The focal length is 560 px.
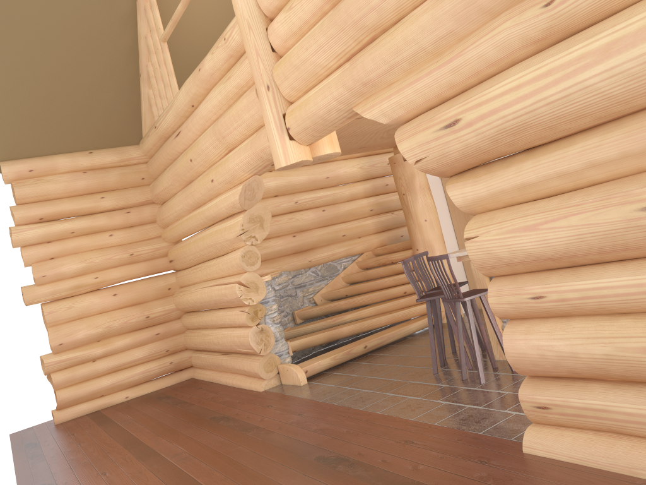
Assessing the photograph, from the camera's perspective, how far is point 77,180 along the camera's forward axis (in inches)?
379

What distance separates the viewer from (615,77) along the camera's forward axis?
9.19 ft

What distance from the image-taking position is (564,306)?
11.1 feet

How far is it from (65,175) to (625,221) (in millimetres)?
9019

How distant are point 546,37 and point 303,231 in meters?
6.81

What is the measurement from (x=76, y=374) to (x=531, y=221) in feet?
27.2

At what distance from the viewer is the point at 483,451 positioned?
155 inches

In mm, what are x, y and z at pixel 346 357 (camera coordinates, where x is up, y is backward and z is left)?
(-1628, -7954, -327)

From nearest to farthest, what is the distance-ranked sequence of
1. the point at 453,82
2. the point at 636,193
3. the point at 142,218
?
the point at 636,193
the point at 453,82
the point at 142,218

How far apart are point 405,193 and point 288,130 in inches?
161

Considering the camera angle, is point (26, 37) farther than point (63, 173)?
No

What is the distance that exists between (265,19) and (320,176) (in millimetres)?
4349

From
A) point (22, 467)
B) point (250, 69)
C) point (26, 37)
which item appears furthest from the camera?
point (26, 37)

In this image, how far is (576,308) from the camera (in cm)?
333

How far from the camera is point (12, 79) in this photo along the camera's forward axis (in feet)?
28.4

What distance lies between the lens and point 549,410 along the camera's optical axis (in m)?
3.63

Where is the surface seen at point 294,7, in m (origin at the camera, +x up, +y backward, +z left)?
(2.20, -5.23, 0.27)

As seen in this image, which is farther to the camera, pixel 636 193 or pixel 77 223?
pixel 77 223

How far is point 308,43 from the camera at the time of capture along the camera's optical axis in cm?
504

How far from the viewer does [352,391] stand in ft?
21.1

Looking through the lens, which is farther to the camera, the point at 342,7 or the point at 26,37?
the point at 26,37

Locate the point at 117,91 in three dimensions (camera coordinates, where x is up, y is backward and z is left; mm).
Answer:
(2599, -9622, 3543)

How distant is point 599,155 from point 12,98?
345 inches
